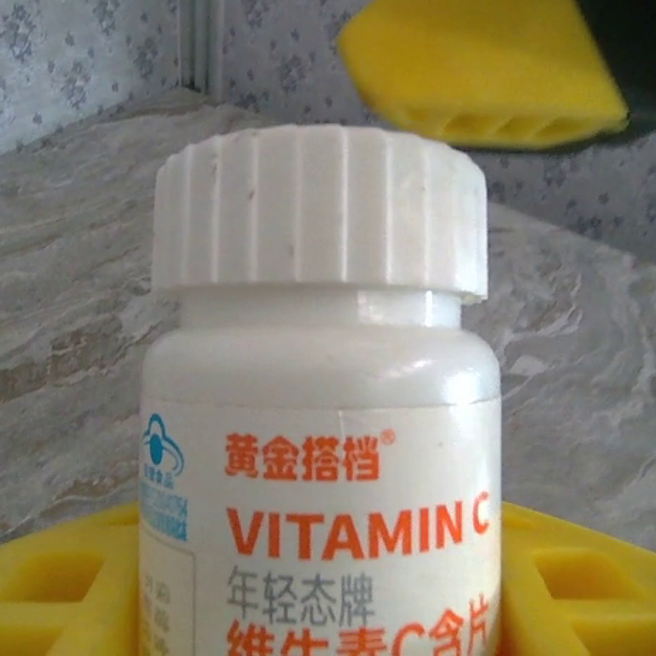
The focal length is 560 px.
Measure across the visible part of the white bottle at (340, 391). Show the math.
True size ≈ 3.8 cm
Opposite edges: (142, 391), (499, 391)
Size in pixels = 499 − 142 = 357 px
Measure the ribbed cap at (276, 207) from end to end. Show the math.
True size ≈ 3.6 cm
Opposite edges: (157, 203), (485, 216)
Size in pixels = √((485 − 157)² + (216 − 203)²) = 328 px
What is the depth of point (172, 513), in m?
0.05
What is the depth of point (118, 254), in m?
0.45
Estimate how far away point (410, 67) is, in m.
0.10
